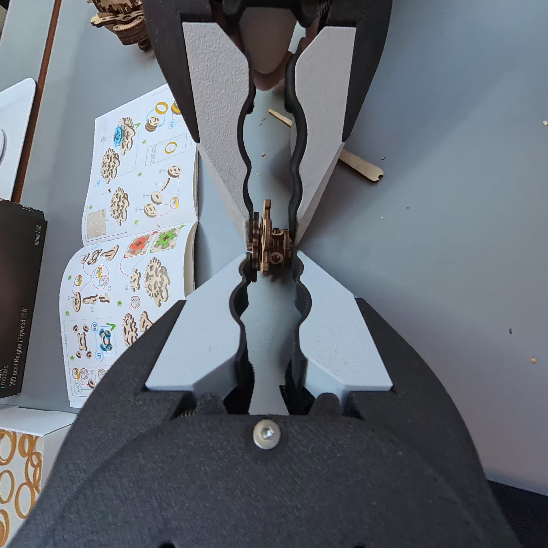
Need to know the nearer one: the spot at (480, 295) or the spot at (207, 217).

the spot at (480, 295)

What's the distance from my viewpoint to the spot at (188, 99)? No need to be exact.

10 cm

Is the spot at (186, 129) out past 29 cm from the camera?

no

Is the spot at (136, 152) nearer than 30 cm to the camera or not?

yes

At what distance from the camera does the spot at (300, 298) appear? No need to be exact.

10 cm

How much is the distance from the spot at (188, 99) to the spot at (186, 129)? No need to be exact.

13 cm

depth of the spot at (83, 213)
No need to be exact.

24 cm

